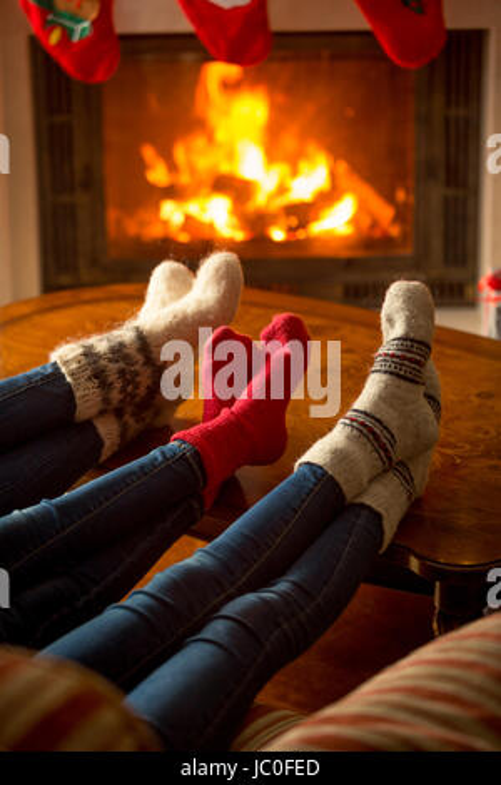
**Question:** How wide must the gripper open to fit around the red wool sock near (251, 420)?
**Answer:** About 0.09 m

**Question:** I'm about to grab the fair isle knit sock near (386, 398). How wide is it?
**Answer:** About 0.10 m

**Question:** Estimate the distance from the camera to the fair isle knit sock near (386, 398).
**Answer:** About 1.53 m

